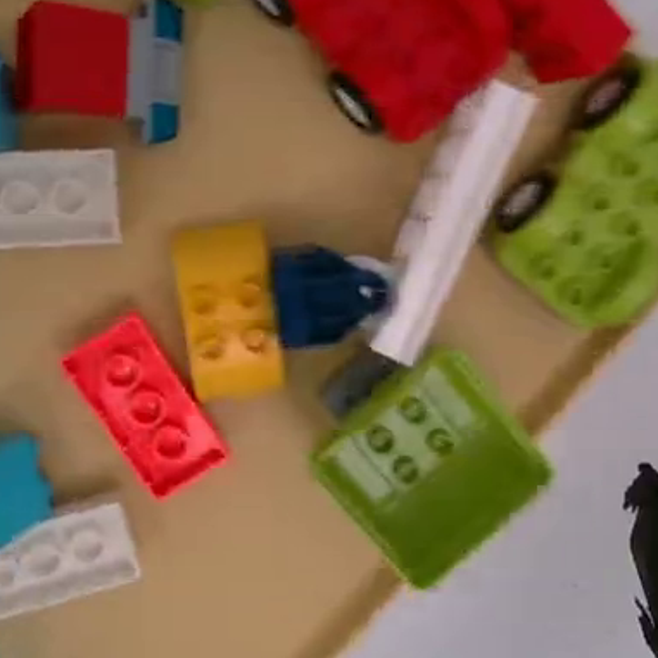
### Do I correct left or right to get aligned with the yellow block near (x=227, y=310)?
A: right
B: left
B: left

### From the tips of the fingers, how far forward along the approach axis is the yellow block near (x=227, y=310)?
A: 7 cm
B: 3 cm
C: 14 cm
C: 14 cm

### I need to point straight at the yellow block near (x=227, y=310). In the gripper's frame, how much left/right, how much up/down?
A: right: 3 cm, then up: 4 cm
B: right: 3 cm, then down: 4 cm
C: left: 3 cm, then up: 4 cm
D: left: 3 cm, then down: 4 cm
D: left: 3 cm, then down: 4 cm

